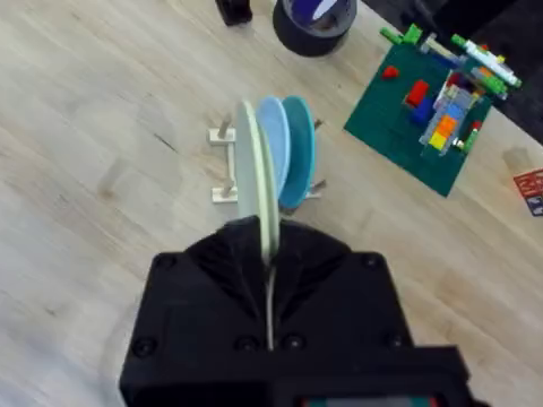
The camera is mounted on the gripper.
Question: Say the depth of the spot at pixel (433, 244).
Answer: roughly 20.4 in

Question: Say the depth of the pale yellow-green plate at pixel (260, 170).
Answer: roughly 7.4 in

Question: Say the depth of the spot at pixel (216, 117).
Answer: roughly 19.0 in

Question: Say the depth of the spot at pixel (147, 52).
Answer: roughly 18.7 in

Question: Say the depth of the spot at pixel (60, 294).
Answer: roughly 16.4 in

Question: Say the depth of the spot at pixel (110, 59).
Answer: roughly 18.3 in

